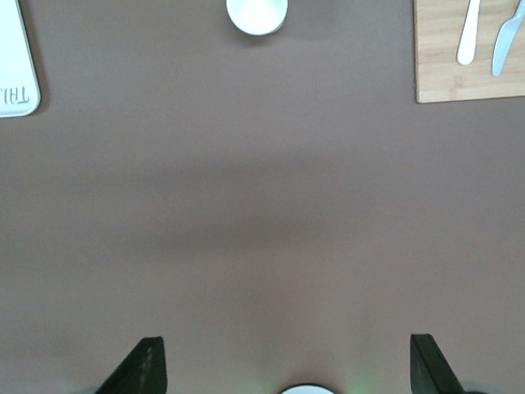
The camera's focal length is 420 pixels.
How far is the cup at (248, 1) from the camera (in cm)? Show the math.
True size ~ 7.5 cm
Edges: (227, 1), (287, 1)
Size in the image = 287 - 227 = 60 px
Depth = focal length * true size / size in the image = 420 * 7.5 / 60 = 52.5 cm
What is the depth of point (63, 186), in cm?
66.2
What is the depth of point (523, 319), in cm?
69.3
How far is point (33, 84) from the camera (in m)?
0.622
